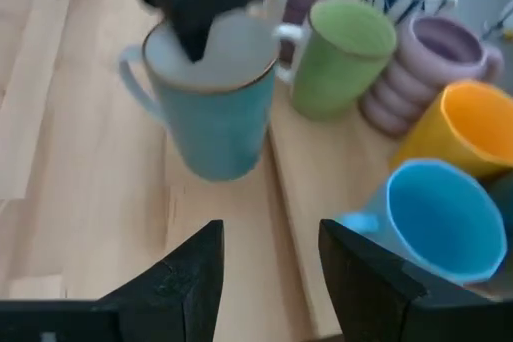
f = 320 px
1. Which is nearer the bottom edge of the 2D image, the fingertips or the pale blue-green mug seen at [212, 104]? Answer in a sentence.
The fingertips are nearer the bottom of the 2D image than the pale blue-green mug seen at [212, 104].
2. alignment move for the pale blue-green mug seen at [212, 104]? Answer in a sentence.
Slide 33 millimeters left and 23 millimeters up.
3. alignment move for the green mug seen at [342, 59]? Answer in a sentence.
Slide 75 millimeters right and 52 millimeters up.
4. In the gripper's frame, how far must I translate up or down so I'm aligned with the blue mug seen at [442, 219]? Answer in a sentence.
Move the gripper 67 millimeters down.
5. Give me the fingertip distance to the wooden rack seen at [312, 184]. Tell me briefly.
Approximately 228 millimeters.
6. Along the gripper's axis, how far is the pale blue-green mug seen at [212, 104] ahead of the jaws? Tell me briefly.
Around 130 millimeters to go.
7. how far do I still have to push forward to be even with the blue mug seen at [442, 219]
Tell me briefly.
Around 133 millimeters forward.
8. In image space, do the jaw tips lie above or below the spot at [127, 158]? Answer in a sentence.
The jaw tips appear below the spot at [127, 158] in the shot.
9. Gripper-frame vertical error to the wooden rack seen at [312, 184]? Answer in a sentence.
Go 68 millimeters down.
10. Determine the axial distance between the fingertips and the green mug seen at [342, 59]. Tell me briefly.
Around 207 millimeters to go.
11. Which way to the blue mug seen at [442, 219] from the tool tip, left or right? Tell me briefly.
From what I can see, right.
